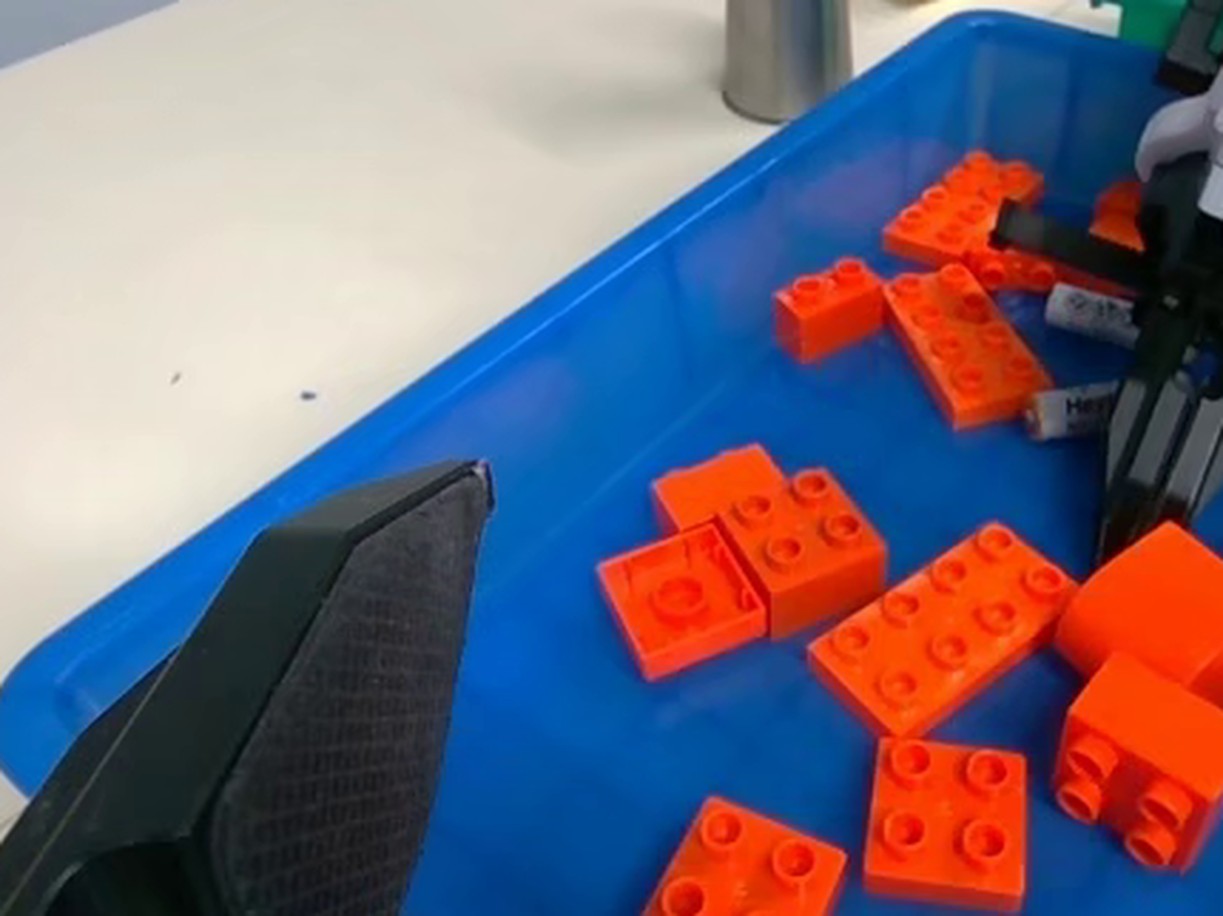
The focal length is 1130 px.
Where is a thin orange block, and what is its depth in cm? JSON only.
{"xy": [945, 834], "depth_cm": 21.6}
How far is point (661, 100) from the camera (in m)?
0.484
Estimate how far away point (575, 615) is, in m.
0.270
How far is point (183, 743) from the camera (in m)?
0.060
